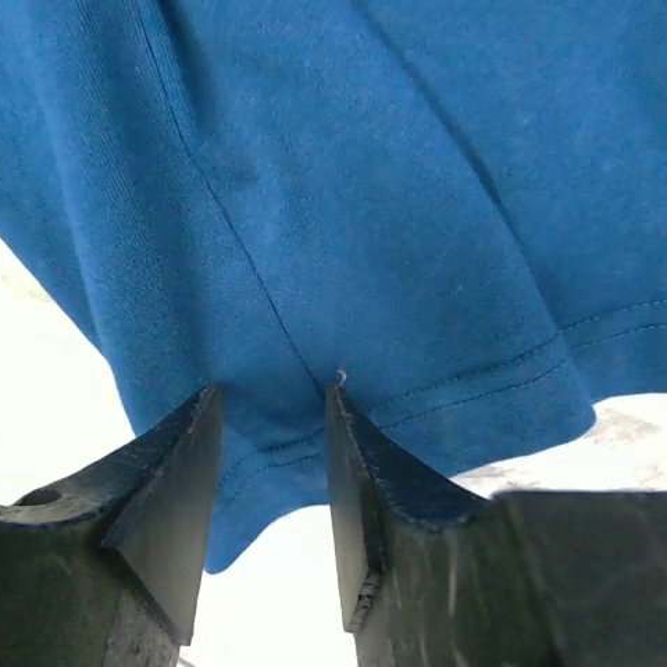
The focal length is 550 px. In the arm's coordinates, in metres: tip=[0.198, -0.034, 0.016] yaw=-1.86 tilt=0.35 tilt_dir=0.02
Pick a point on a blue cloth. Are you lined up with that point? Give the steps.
Blue cloth: at (450, 202)
Spot straight below the gripper: (273, 389)
Gap right in the picture ≈ 0.040 m
Gap up in the picture ≈ 0.055 m
Picture right, in the arm's axes = (cos(yaw), sin(yaw)) = (cos(-1.86), sin(-1.86)) = (-0.285, -0.958)
Picture up, in the arm's axes = (-sin(yaw), cos(yaw)) = (0.958, -0.285)
Move = gap right · picture right + gap up · picture up = 0.040 · (-0.285, -0.958) + 0.055 · (0.958, -0.285) = (0.041, -0.054) m
New position = tip + move = (0.198, -0.034) + (0.041, -0.054) = (0.239, -0.088) m
Length of the move = √(0.041² + (-0.054)²) = 0.068 m
Lined up (within 0.02 m)? 0.068 ≥ 0.02, so no
